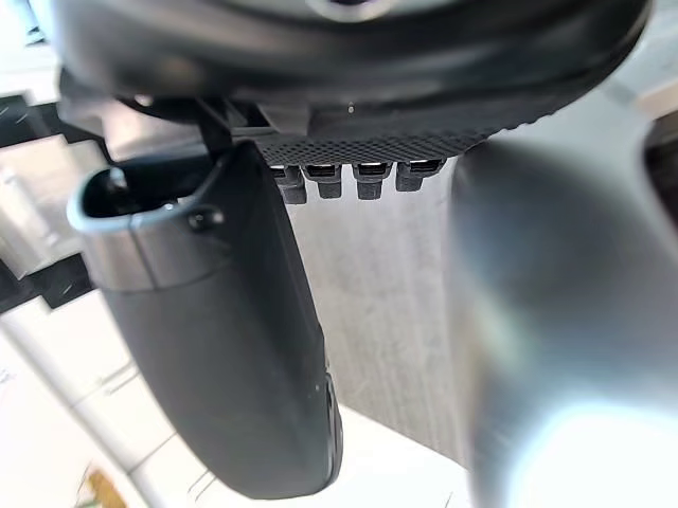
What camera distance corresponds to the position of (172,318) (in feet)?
0.175

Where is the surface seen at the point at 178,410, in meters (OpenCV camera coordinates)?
(-0.033, 0.029, 0.063)

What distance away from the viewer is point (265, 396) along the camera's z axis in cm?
6.6

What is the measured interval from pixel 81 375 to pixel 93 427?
22.8cm

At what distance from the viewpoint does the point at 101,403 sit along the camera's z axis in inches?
50.63

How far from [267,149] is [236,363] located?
4.9cm

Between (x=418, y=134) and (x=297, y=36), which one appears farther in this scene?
(x=418, y=134)

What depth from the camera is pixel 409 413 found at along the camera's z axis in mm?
1175

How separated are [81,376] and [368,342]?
1.116 meters

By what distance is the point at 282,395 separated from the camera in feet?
0.224

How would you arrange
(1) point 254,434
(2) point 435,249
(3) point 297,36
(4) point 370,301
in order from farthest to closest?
(4) point 370,301 → (2) point 435,249 → (1) point 254,434 → (3) point 297,36

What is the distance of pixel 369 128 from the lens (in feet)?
0.210

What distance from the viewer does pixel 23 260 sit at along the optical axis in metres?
0.837

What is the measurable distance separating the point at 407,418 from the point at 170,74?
1331 mm

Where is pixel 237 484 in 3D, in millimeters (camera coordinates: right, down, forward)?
(-26, 54, 77)

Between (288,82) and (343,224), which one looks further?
(343,224)

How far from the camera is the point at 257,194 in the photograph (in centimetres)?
6.2

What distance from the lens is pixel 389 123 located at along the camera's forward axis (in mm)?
62

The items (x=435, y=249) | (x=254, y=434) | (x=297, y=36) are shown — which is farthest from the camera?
(x=435, y=249)

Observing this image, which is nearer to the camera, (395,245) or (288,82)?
(288,82)

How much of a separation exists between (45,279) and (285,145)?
1.161m

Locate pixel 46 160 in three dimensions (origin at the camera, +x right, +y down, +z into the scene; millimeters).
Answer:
(-812, -274, 849)

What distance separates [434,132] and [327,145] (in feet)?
0.079
